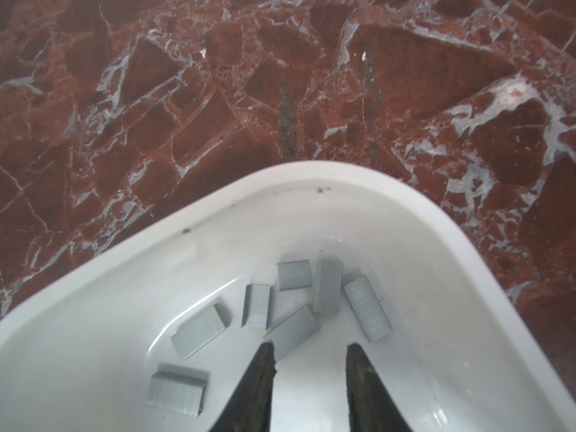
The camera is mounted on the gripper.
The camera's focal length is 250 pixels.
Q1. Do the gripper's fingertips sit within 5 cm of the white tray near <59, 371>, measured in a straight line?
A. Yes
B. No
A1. B

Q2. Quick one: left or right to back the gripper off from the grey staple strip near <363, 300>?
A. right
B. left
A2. B

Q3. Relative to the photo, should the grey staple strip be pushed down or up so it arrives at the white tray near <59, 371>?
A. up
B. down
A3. B

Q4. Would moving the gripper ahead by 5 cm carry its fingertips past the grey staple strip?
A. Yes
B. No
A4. A

